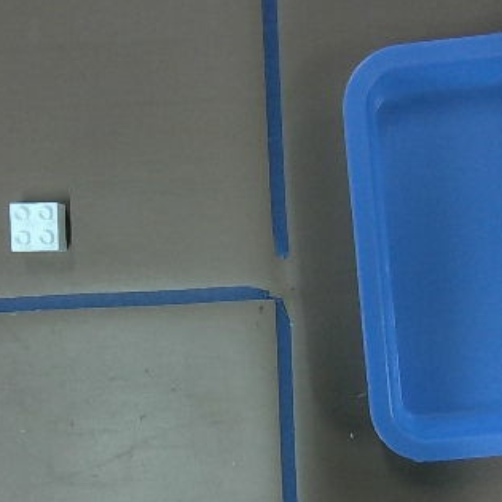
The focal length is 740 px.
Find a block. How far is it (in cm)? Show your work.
Pixel: (39, 225)
Edges: (10, 227), (66, 227)
Span in the image = 66 - 10 = 56 px
True span ≈ 3.7 cm
Depth = focal length · true span / span in the image = 740 · 3.7 / 56 = 48.9 cm
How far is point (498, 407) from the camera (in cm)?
50.8
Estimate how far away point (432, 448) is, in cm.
48.2
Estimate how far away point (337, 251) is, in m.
0.503
